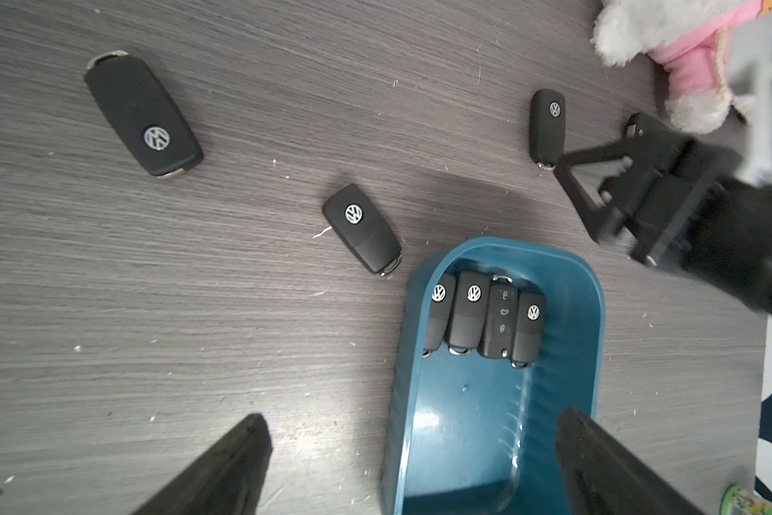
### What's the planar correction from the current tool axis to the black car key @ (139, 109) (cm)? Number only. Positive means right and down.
(-15.8, -7.9)

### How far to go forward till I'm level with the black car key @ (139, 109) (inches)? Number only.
5.4

